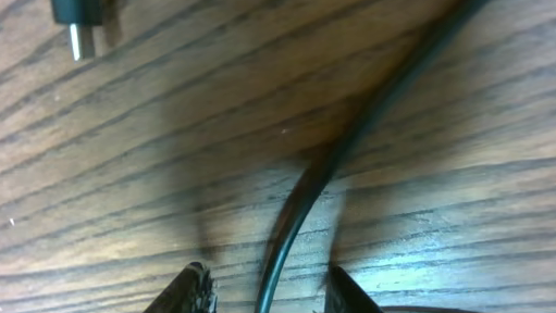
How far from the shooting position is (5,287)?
0.125 m

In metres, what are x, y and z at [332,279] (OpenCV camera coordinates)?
(0.013, 0.030, 0.085)

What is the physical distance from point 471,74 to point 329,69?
2.9 cm

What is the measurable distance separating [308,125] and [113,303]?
9.4 centimetres

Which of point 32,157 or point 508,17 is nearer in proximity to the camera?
point 508,17

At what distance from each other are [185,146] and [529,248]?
0.291ft

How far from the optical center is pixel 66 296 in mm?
122

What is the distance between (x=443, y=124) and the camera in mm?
77

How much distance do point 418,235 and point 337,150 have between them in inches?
1.24

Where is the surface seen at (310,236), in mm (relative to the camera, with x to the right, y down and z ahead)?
(9, 21, 95)

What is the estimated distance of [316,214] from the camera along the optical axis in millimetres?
92

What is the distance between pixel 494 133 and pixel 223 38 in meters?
0.062

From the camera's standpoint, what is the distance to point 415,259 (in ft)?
0.306

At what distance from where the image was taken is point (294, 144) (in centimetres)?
8.4

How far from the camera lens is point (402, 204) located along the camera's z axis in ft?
0.285

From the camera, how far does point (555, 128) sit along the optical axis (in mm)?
74

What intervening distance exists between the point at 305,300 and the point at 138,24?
8.7 centimetres

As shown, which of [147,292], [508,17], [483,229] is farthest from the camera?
[147,292]

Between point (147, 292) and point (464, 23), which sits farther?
point (147, 292)

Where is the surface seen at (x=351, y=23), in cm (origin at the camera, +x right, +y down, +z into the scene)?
(1.5, -2.7, 7.1)

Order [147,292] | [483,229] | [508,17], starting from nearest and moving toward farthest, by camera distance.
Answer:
[508,17], [483,229], [147,292]

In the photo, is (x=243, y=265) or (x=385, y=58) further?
(x=243, y=265)

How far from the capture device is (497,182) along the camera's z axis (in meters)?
0.081
